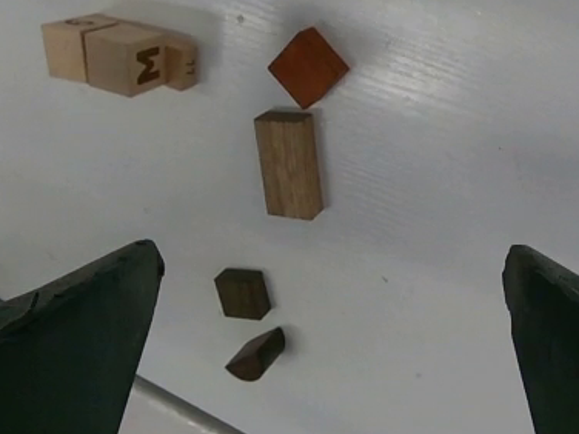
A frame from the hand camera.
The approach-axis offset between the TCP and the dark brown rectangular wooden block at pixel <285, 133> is 147 mm.
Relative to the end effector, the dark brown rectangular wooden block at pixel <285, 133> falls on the left.
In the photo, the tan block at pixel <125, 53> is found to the left of the gripper.
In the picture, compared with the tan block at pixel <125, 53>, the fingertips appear lower.
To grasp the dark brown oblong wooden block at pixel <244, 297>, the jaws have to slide left.
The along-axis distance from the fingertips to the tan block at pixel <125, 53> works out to 168 mm.
